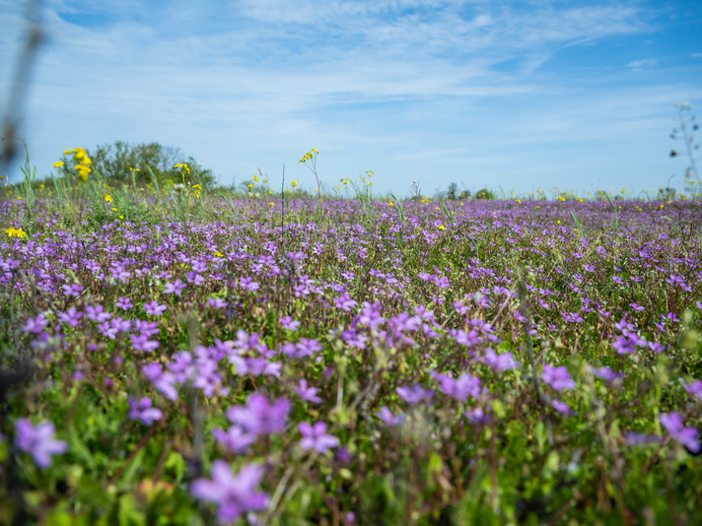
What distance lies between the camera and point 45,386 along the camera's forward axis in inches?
82.5

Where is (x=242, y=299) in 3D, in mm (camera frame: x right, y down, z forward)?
(-845, 288, 3332)

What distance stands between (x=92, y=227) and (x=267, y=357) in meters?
6.04

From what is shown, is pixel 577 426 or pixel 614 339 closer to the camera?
pixel 577 426

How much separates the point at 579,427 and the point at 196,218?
256 inches

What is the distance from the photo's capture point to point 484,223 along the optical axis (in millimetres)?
8614

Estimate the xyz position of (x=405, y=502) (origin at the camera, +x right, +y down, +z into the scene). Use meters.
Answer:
(0.19, 0.85, 1.50)

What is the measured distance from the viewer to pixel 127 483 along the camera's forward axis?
166 cm

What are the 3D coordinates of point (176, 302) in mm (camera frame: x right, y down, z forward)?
(-1363, 314, 3378)

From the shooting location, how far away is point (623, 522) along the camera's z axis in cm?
150

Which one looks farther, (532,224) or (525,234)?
(532,224)

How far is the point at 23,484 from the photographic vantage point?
1.57 m

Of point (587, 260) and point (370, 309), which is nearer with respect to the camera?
point (370, 309)

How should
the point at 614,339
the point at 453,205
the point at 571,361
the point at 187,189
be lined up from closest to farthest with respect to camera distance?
1. the point at 571,361
2. the point at 614,339
3. the point at 187,189
4. the point at 453,205

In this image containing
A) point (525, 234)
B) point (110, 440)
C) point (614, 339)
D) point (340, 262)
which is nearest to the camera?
point (110, 440)

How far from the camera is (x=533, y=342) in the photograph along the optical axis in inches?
141

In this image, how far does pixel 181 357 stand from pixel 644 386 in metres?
2.06

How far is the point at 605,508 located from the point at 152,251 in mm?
4378

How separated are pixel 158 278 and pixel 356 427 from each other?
196 cm

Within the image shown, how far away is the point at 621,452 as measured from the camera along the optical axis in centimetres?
200

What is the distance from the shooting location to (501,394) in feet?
7.97

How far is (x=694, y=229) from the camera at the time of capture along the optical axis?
8.72m

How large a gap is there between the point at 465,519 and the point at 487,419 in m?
0.39
